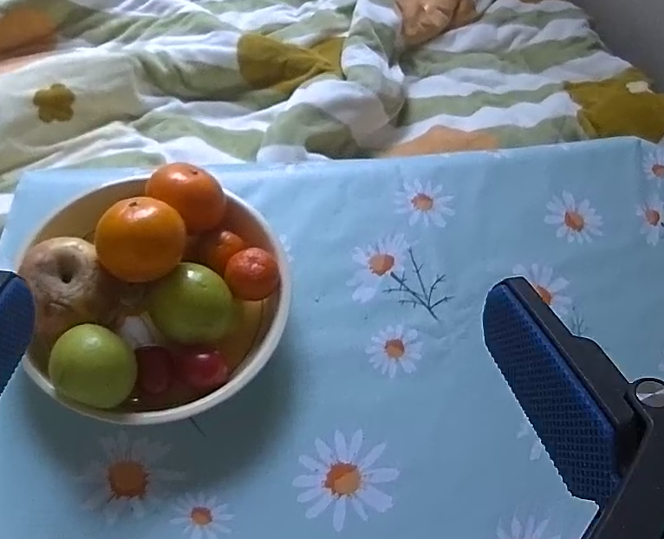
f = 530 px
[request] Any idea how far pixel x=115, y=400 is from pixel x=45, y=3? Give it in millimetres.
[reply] Close to 773 mm.
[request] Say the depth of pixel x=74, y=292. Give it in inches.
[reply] About 12.0 in.
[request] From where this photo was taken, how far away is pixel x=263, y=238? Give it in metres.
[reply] 0.383 m or so.
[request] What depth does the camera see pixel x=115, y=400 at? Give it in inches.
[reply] The depth is 11.5 in.
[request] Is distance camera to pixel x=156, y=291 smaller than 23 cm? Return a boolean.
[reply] false
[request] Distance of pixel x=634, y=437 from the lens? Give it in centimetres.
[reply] Approximately 7.4 cm.
